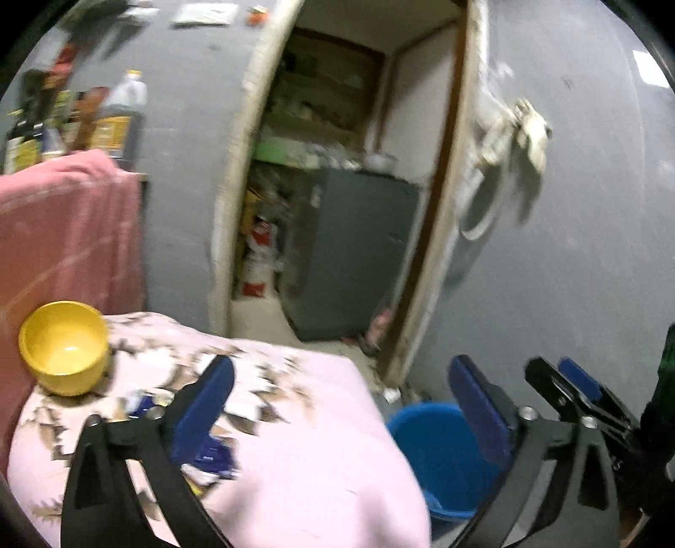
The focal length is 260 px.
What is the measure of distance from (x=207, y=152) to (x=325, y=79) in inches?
64.15

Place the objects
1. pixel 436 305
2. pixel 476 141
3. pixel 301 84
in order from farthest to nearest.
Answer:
pixel 301 84 → pixel 436 305 → pixel 476 141

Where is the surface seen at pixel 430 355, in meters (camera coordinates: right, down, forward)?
(0.395, 0.310, 1.040)

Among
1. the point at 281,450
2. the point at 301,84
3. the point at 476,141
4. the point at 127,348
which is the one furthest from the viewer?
the point at 301,84

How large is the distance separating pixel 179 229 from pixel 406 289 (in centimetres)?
83.9

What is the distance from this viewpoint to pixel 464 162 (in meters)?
0.766

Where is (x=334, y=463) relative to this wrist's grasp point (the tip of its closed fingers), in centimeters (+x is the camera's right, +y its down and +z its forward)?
(-0.4, 14.7, 8.5)

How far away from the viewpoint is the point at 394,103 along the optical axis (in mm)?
1503

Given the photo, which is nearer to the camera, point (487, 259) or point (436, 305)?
point (487, 259)

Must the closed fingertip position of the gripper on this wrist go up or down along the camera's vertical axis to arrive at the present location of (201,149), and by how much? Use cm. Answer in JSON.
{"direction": "up", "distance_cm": 37.3}

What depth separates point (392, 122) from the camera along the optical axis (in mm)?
1531

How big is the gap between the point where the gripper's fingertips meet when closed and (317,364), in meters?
0.254

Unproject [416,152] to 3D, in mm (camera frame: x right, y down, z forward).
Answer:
(436, -745, 1285)

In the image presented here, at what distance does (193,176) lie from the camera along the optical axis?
540mm

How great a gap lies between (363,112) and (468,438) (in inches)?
83.99

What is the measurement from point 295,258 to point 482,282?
36.40 inches

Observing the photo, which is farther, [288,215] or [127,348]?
[288,215]

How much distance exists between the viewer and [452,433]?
444mm

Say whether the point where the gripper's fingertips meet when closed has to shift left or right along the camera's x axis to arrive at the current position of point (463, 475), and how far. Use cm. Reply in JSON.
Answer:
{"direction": "right", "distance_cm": 27.9}

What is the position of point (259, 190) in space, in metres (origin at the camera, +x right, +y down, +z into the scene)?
(-0.524, -0.617, 1.571)

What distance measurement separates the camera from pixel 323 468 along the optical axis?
8.24 inches

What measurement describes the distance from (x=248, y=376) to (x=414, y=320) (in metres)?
0.800

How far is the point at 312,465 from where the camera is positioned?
21.0 centimetres

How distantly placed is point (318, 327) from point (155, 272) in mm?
853

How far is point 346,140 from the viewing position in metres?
1.842

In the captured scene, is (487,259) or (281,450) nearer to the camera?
(281,450)

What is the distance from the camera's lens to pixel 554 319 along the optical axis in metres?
0.545
